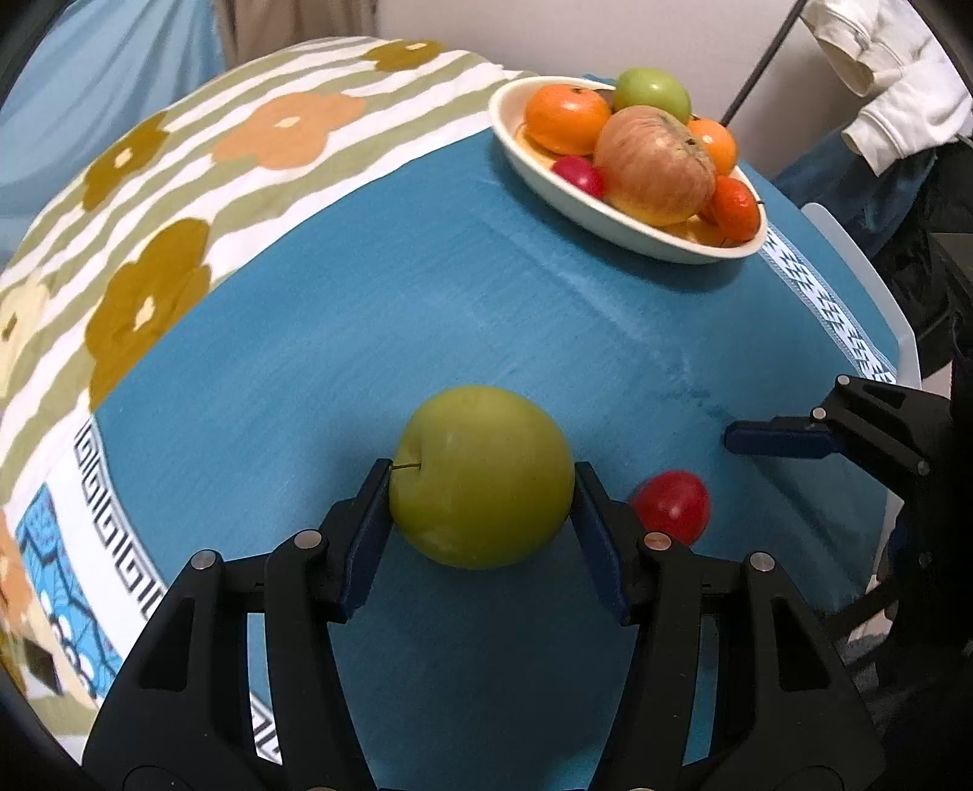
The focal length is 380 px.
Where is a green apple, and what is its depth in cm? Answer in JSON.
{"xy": [481, 487], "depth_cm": 8.3}
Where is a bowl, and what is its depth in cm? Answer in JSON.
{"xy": [646, 240], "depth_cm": 15.7}
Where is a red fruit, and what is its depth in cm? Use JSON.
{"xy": [670, 504], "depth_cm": 11.3}
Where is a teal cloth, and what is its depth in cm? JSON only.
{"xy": [441, 275], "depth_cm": 16.9}
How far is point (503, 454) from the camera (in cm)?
8.7
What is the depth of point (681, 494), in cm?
11.4
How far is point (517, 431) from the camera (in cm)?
9.2
